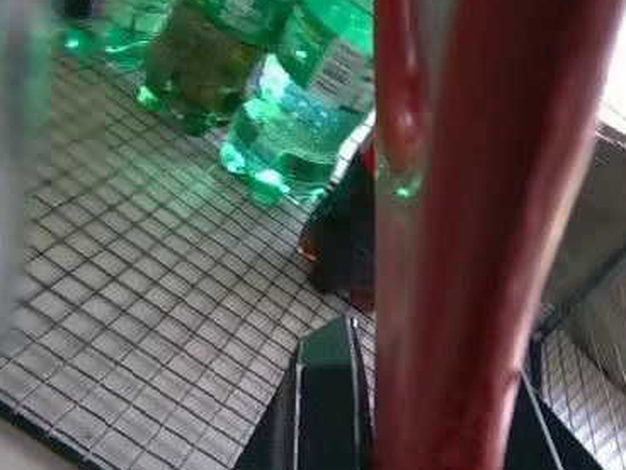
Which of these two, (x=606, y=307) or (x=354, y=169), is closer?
(x=354, y=169)

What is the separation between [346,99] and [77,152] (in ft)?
0.41

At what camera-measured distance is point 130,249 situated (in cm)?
27.5

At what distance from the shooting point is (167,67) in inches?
13.37

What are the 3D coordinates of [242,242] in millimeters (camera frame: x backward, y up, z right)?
(-321, -4, -34)

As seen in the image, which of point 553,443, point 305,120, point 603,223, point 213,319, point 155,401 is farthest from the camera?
point 603,223

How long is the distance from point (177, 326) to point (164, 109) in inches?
5.48

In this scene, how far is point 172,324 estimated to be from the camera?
0.26 metres

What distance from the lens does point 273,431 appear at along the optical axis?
70mm

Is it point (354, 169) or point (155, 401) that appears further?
point (354, 169)

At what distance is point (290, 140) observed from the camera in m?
0.33

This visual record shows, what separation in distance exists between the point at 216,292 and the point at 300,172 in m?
0.09

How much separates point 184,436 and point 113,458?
2.7 cm

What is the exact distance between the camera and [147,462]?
20.5 cm

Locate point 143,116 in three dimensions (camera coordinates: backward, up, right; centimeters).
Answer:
(-35.5, 6.2, -8.8)

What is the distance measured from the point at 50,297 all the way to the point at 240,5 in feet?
0.54

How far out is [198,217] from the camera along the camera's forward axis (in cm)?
31.7

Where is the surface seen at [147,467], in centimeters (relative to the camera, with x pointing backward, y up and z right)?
(-20.3, -7.2, -5.1)

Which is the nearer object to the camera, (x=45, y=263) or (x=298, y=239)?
(x=45, y=263)

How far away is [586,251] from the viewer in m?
0.40

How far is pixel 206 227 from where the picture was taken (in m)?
0.31

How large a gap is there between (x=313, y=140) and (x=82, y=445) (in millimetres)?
185

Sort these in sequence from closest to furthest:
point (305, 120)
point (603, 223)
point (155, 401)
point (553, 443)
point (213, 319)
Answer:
point (553, 443), point (155, 401), point (213, 319), point (305, 120), point (603, 223)
